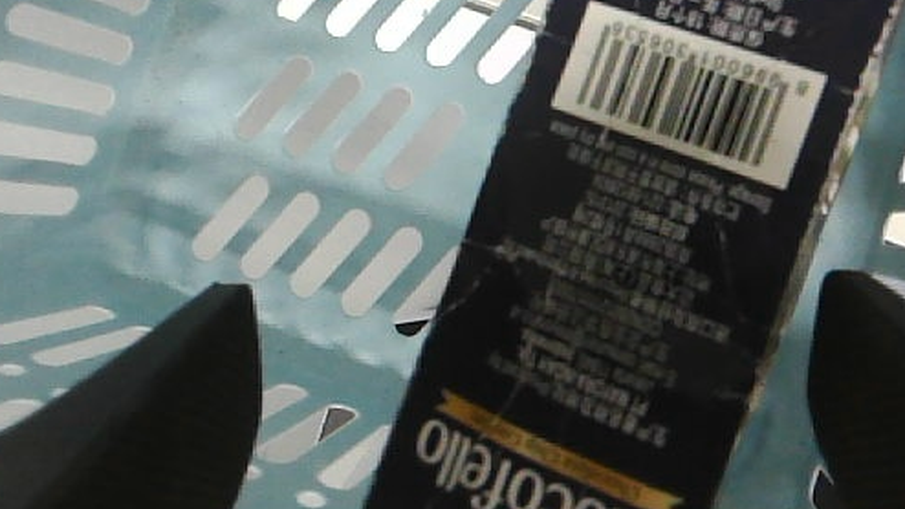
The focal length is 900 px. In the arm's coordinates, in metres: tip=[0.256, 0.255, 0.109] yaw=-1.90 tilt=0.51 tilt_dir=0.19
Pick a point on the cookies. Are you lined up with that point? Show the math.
Cookies: pixel (678, 240)
Going straight down, the gripper lands at: (532, 349)
Gap right in the image: about 0.020 m
Gap up in the image: about 0.015 m
Image right, in the arm's axes = (cos(yaw), sin(yaw)) = (cos(-1.90), sin(-1.90)) = (-0.323, -0.946)
Image up, in the arm's axes = (-sin(yaw), cos(yaw)) = (0.946, -0.323)
Move = gap right * image right + gap up * image up = 0.020 * (-0.323, -0.946) + 0.015 * (0.946, -0.323) = (0.008, -0.024) m
Target = tip + move = (0.256, 0.255) + (0.008, -0.024) = (0.264, 0.231) m
Distance to move = sqrt(0.008^2 + (-0.024)^2) = 0.025 m
Lined up (within 0.02 m)? 0.025 >= 0.02, so no
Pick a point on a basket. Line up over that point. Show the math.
Basket: pixel (167, 75)
Going straight down, the gripper lands at: (532, 349)
Gap right in the image: about -0.168 m
Gap up in the image: about 0.057 m
Image right, in the arm's axes = (cos(yaw), sin(yaw)) = (cos(-1.90), sin(-1.90)) = (-0.323, -0.946)
Image up, in the arm's axes = (-sin(yaw), cos(yaw)) = (0.946, -0.323)
Move = gap right * image right + gap up * image up = -0.168 * (-0.323, -0.946) + 0.057 * (0.946, -0.323) = (0.108, 0.141) m
Target = tip + move = (0.256, 0.255) + (0.108, 0.141) = (0.364, 0.396) m
Distance to move = sqrt(0.108^2 + 0.141^2) = 0.178 m
Lined up before moving (within 0.02 m)? 0.178 >= 0.02, so no
